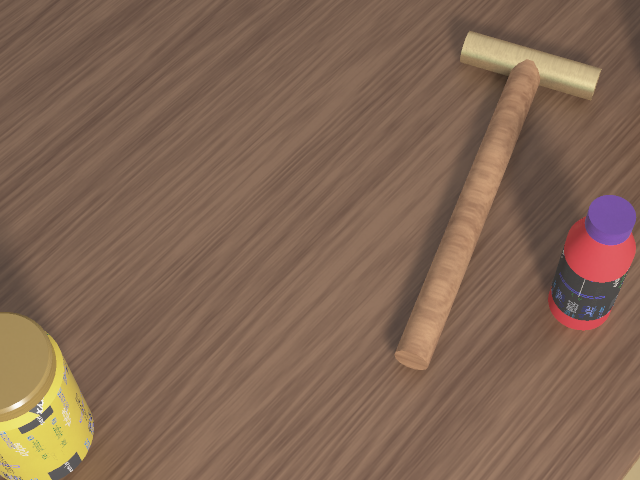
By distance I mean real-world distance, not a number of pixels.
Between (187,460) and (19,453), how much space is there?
0.117 metres

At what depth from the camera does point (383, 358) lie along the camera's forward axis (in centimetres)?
79.9

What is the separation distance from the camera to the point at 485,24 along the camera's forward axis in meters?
0.958

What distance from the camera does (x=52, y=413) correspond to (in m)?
0.684

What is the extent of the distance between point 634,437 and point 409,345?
164 millimetres

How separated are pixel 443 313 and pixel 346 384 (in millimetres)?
84

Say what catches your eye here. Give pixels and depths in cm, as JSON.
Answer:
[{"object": "hammer", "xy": [485, 177], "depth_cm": 84.6}]

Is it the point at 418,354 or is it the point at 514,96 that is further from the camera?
the point at 514,96

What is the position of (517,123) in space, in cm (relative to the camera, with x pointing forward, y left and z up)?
(87.6, -15.3, 9.0)

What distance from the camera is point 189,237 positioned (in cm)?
85.4

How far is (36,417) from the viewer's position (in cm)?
67.2

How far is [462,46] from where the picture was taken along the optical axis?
0.946 metres

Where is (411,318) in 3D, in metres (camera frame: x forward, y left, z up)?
(0.792, -0.064, -0.055)

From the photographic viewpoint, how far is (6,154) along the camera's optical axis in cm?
89.8

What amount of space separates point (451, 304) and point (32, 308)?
0.998 ft

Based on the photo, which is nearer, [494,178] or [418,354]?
[418,354]

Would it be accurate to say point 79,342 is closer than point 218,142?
Yes

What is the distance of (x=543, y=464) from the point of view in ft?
2.480
